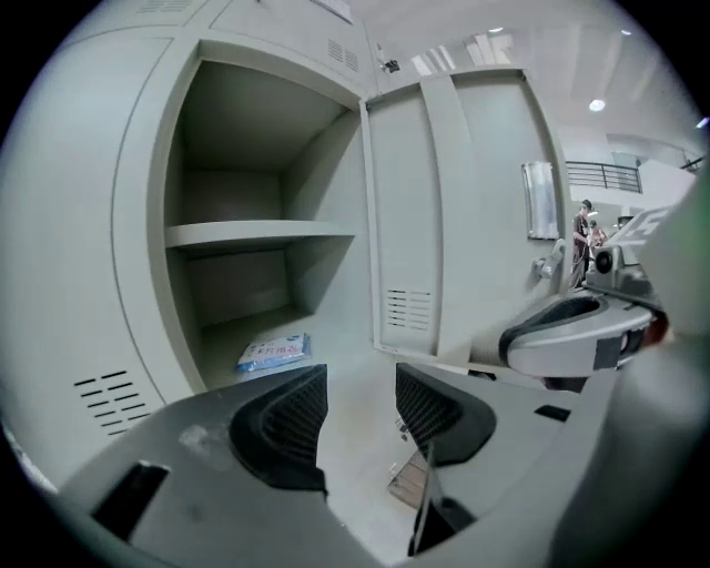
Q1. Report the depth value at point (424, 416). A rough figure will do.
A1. 6 cm.

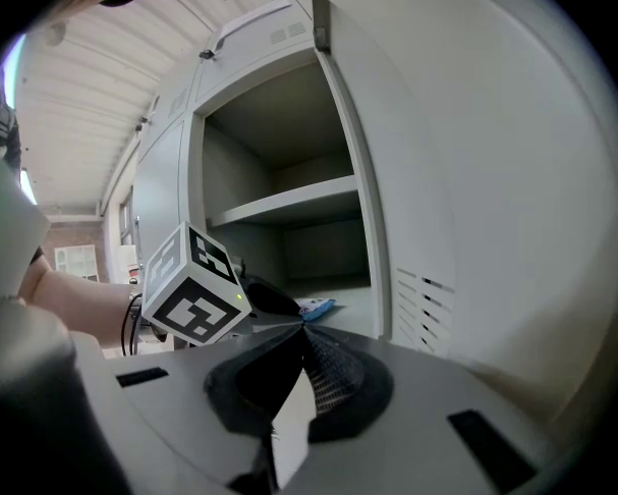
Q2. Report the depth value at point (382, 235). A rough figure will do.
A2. 13 cm.

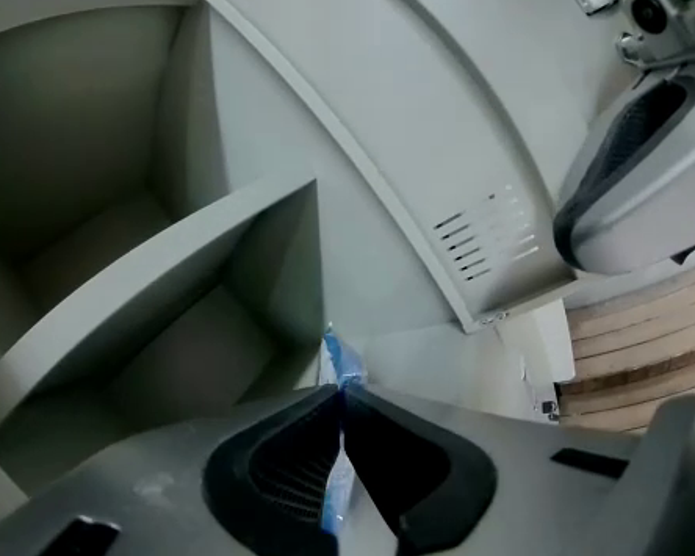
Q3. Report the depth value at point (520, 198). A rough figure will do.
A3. 14 cm.

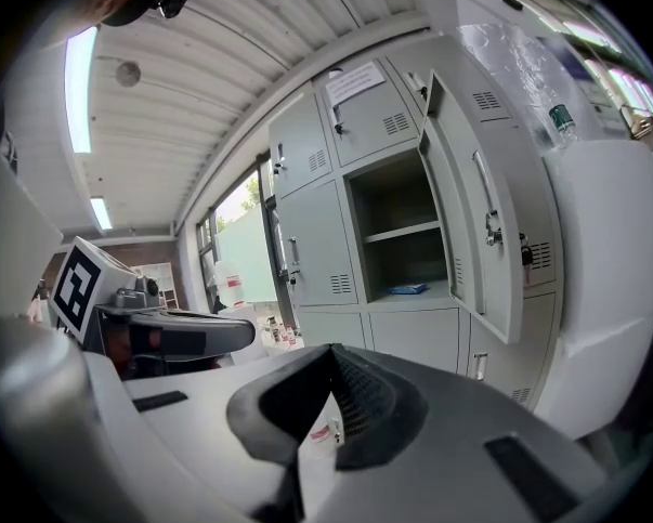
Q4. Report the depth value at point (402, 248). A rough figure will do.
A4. 78 cm.

